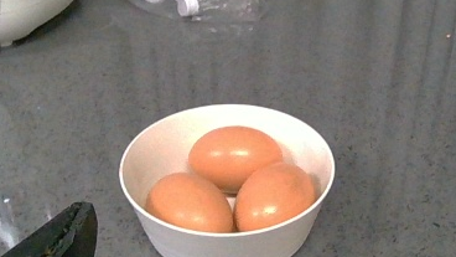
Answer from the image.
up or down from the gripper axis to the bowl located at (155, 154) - Down
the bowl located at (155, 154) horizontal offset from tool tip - Left 0.06 m
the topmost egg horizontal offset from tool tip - Left 0.02 m
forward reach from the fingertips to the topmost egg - 0.17 m
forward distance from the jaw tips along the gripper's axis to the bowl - 0.17 m
